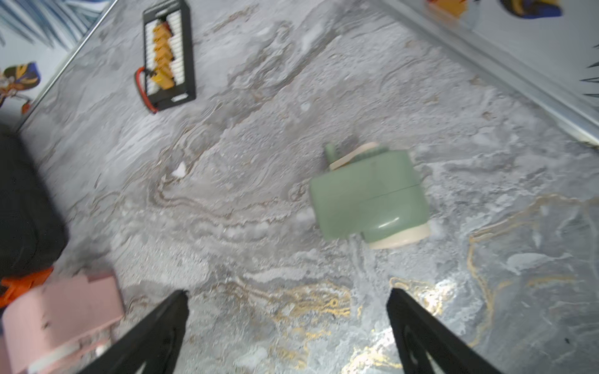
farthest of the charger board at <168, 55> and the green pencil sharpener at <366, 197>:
The charger board
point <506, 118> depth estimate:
19.1 cm
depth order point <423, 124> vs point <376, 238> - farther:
Point <423, 124>
